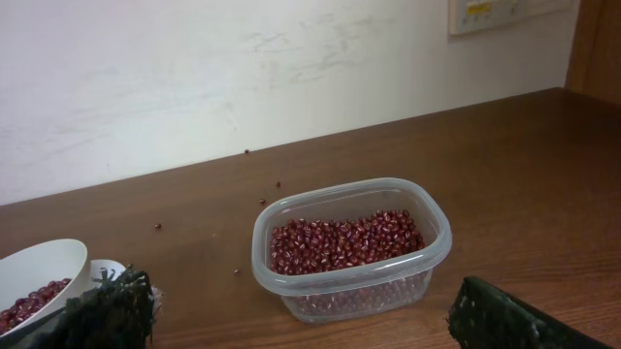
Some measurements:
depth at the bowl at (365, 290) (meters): 0.24
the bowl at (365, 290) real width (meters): 0.15
